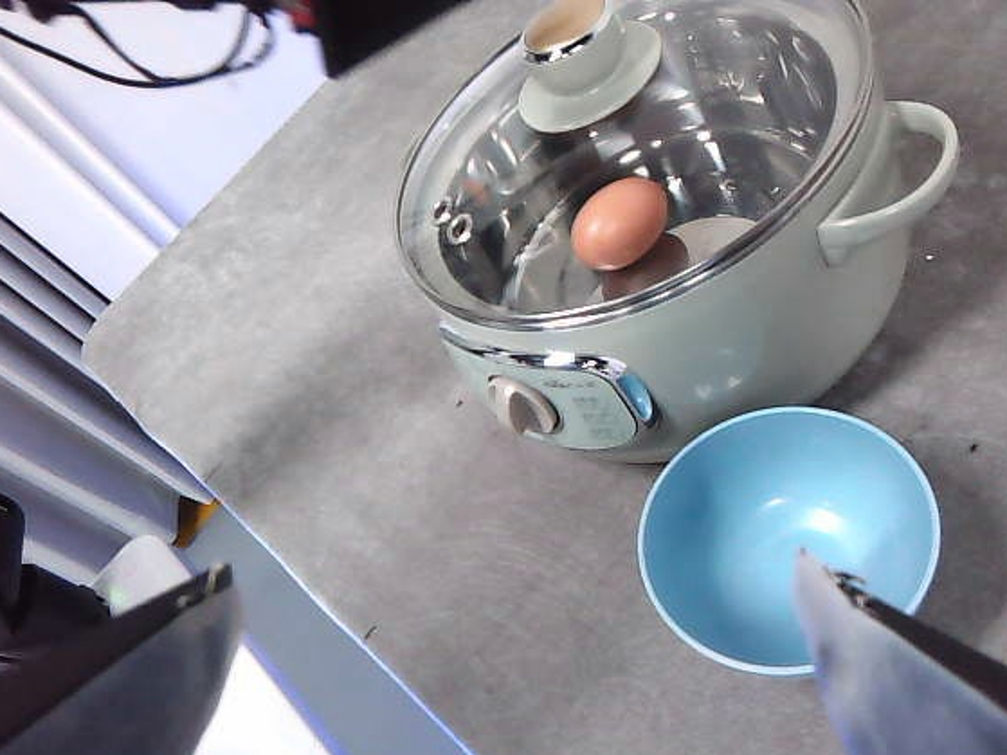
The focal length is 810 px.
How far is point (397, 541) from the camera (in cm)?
49.7
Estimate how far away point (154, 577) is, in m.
0.589
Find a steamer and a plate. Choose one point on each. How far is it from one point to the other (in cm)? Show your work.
Steamer: at (692, 345), depth ≈ 34.4 cm
Plate: at (786, 534), depth ≈ 38.1 cm
Difference across the image ≈ 9.9 cm
Depth difference = 38.1 - 34.4 = 3.7 cm
Straight-line distance = sqrt(difference across the image^2 + depth difference^2) = sqrt(9.9^2 + 3.7^2) = 10.6 cm
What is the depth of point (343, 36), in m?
0.346
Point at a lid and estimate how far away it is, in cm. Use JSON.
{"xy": [656, 146], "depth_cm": 47.9}
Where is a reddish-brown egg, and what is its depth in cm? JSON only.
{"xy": [620, 220], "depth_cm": 43.7}
